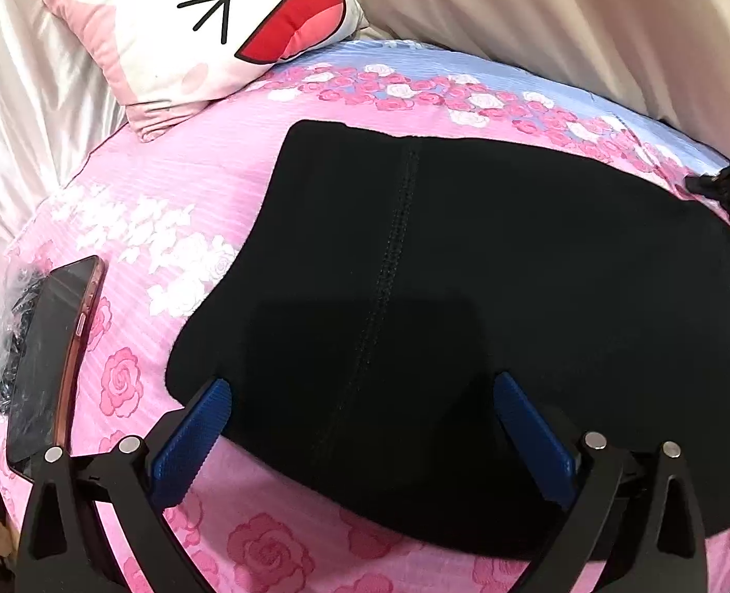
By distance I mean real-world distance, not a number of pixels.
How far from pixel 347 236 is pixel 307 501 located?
0.117 metres

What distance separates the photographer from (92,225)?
20.4 centimetres

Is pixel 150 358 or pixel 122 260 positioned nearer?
pixel 150 358

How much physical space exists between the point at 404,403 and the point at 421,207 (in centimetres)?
9.3

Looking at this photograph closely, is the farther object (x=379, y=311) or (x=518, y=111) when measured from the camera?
(x=518, y=111)

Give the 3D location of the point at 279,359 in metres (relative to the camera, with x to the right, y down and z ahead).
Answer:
(-0.035, 0.026, 0.127)

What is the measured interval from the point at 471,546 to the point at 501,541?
1.1cm

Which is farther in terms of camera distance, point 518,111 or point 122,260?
point 518,111

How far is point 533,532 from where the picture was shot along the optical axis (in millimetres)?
84

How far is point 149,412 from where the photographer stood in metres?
0.119

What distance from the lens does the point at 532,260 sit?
0.135 m

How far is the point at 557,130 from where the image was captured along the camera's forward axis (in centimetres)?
23.4

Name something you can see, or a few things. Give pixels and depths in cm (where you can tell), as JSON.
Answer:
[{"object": "cartoon-face pillow", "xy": [194, 26]}, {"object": "red case", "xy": [54, 354]}, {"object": "pink rose bedsheet", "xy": [153, 234], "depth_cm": 18.5}]

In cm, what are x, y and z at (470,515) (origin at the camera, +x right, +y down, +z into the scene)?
(3.9, 8.0, 9.2)

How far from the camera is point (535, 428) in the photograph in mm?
78

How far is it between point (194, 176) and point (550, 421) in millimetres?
272

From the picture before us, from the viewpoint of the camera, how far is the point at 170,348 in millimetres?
138

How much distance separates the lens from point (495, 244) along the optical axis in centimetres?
14.0
